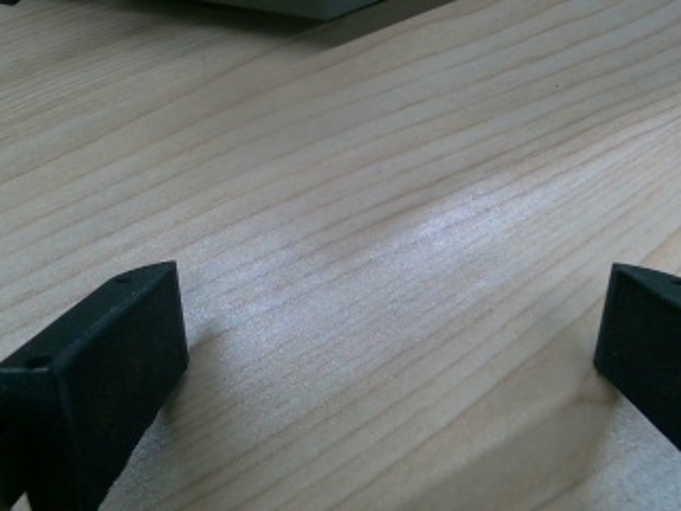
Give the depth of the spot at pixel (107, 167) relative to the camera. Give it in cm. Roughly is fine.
13 cm

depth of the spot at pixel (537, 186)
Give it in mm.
124 mm

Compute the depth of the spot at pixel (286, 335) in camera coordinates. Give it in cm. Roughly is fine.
11 cm

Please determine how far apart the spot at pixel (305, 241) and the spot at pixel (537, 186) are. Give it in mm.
64 mm

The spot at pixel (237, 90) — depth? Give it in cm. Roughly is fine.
14 cm

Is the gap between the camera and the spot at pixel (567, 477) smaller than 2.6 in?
No

